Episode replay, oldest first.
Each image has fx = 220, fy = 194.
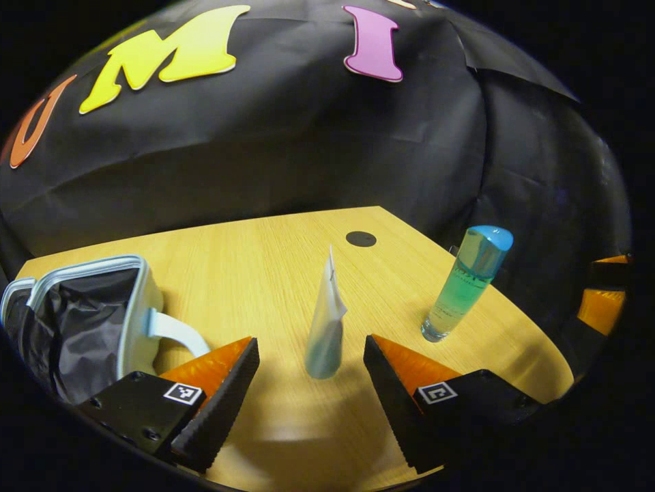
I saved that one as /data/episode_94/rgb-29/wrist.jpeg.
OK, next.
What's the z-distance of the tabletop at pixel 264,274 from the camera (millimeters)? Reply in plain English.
274 millimeters, roughly.
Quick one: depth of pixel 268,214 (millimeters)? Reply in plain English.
It's roughly 413 millimeters from the lens.
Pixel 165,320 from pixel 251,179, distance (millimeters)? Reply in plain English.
About 296 millimeters apart.
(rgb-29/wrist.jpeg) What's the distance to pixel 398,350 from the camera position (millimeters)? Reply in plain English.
Approximately 113 millimeters.
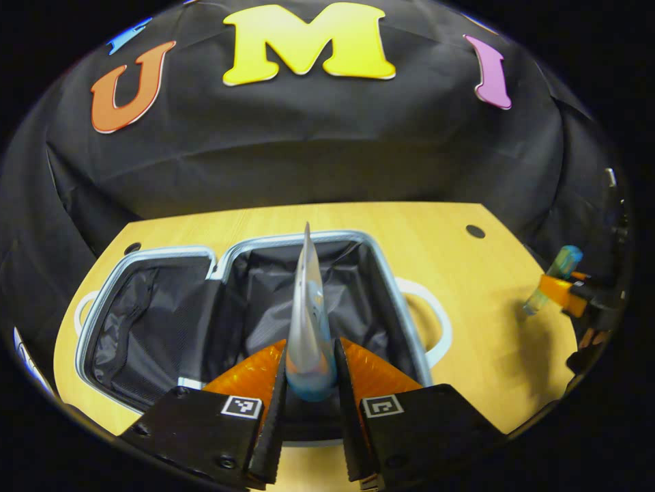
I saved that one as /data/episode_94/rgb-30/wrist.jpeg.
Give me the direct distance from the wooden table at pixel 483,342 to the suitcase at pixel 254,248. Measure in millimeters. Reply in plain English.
I'd say 388 millimeters.
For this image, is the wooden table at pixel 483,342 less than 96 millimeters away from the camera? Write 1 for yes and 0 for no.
0
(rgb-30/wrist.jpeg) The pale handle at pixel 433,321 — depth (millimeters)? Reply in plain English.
Looks like 272 millimeters.
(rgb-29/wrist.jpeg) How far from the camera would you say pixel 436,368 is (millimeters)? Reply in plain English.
Roughly 87 millimeters.
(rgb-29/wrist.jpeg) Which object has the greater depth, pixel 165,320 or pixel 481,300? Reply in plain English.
pixel 481,300
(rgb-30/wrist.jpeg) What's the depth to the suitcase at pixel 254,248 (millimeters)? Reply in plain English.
I'd say 305 millimeters.
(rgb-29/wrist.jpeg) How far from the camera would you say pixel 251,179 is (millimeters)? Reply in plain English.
Approximately 351 millimeters.
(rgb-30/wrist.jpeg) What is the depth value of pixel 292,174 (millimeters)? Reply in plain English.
I'd say 434 millimeters.
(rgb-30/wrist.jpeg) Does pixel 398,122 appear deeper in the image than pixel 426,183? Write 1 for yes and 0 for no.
0
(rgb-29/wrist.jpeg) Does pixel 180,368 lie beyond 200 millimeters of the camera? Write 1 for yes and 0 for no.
0
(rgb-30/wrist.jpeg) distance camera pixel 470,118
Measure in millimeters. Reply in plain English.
334 millimeters.
